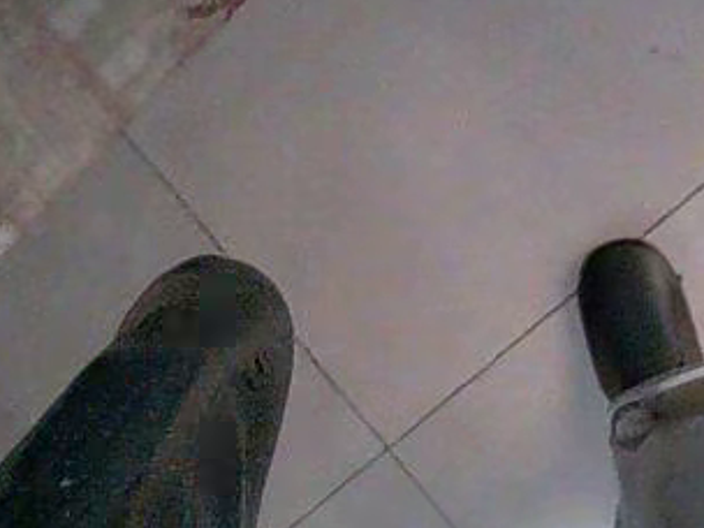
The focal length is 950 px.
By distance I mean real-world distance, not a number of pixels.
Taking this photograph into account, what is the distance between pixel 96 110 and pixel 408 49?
241 mm

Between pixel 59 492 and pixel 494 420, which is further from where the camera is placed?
pixel 494 420

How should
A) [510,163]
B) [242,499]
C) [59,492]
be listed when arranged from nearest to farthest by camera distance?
[59,492], [242,499], [510,163]

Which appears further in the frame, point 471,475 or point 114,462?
point 471,475

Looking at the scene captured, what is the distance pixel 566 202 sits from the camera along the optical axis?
62.8 cm

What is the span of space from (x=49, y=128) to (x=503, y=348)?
1.232 ft

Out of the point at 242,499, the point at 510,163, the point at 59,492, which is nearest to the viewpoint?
the point at 59,492

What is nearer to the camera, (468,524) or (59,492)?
(59,492)

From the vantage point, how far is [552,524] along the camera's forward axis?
65.9 cm

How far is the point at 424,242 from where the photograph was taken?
2.173 ft

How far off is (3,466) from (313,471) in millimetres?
652

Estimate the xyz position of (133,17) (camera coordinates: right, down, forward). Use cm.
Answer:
(-15.5, -17.8, 71.4)

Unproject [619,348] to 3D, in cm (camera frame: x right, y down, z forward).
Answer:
(17.3, 5.5, 59.3)

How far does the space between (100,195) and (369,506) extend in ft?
1.00

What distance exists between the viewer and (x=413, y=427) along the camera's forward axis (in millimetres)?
680

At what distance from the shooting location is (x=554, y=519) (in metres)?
0.66

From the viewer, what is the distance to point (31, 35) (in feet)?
2.43

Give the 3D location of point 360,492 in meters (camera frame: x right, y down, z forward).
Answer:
(0.007, 0.167, 0.699)

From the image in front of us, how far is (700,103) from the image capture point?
1.949 ft

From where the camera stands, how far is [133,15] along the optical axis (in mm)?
714

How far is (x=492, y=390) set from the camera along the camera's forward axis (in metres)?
0.66

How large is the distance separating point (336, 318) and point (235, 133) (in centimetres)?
15.2

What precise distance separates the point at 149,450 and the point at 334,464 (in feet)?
2.12
